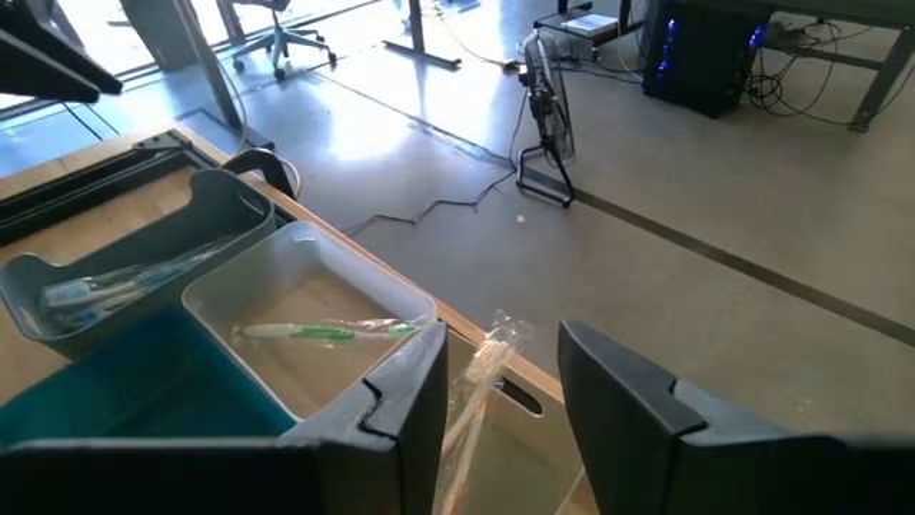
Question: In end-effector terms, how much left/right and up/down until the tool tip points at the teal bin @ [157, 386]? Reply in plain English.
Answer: Roughly 27 centimeters to the left and 18 centimeters down.

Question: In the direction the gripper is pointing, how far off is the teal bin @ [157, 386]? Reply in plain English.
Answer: Still 22 centimeters.

